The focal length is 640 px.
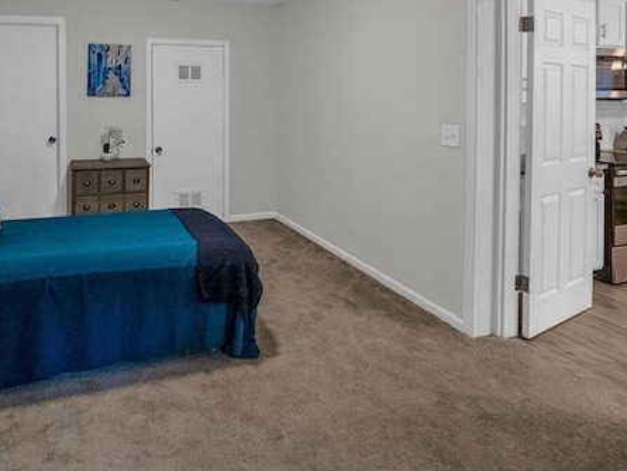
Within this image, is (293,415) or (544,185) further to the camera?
(544,185)

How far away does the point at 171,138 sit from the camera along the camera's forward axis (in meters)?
6.44

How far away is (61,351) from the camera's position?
304 centimetres

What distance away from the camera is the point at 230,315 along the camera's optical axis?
3.35 metres

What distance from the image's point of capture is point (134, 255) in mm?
3133

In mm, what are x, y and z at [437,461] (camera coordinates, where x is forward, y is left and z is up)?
(2389, -460, -841)

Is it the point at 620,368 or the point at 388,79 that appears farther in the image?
the point at 388,79

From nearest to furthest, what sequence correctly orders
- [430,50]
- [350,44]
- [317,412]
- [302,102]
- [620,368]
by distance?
[317,412] → [620,368] → [430,50] → [350,44] → [302,102]

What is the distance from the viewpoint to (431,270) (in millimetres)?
4042

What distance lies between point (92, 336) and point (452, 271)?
2.05m

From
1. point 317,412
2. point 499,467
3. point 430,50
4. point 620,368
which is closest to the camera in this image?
point 499,467

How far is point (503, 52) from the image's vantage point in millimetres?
3470

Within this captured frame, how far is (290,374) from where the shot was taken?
3157 mm

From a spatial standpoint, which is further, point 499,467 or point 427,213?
point 427,213

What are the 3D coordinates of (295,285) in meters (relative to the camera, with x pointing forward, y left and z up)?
(4.63, 0.13, -0.36)

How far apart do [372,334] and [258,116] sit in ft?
12.1

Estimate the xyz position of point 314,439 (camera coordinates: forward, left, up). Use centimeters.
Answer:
(254, -1, -81)

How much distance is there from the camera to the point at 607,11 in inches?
196

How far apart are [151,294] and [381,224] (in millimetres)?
2012

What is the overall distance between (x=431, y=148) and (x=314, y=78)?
2138 millimetres

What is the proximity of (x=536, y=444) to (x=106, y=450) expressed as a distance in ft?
5.46

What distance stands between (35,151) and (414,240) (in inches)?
147

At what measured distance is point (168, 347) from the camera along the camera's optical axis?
327 cm
